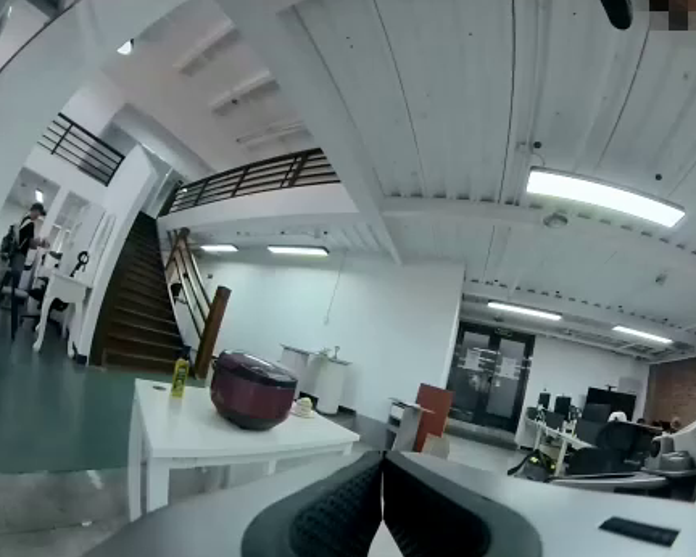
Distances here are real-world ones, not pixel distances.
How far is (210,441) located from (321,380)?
123.60 inches

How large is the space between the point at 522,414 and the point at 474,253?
406.6 centimetres

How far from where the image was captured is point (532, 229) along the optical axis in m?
2.024

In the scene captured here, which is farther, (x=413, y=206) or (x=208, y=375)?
(x=208, y=375)

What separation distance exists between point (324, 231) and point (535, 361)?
17.404 feet

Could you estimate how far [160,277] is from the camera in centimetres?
393.2

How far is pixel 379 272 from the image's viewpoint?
3.849 metres

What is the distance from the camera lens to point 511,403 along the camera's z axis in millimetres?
4305

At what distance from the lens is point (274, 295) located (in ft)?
14.932

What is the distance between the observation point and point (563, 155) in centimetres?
139.4

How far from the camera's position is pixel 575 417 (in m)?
2.155

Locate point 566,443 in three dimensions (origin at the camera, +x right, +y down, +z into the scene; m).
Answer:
(2.806, 1.996, 1.914)

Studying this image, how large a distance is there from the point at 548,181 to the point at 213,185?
564.6 centimetres

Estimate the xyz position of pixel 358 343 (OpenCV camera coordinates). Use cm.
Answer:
(14.7, 96.8, 353.8)

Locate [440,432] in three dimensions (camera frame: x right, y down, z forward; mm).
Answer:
(1134, 1879, 2470)

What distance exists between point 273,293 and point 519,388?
5757 millimetres

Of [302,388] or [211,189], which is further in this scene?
[211,189]

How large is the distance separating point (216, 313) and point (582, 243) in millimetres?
4535

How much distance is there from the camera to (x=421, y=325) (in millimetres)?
3282

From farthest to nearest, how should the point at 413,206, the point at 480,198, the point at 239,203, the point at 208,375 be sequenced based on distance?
the point at 239,203
the point at 208,375
the point at 413,206
the point at 480,198

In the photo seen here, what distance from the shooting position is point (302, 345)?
3.912 meters

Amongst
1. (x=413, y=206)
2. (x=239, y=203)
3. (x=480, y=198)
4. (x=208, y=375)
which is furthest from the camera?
(x=239, y=203)

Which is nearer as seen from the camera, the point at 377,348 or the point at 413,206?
the point at 413,206
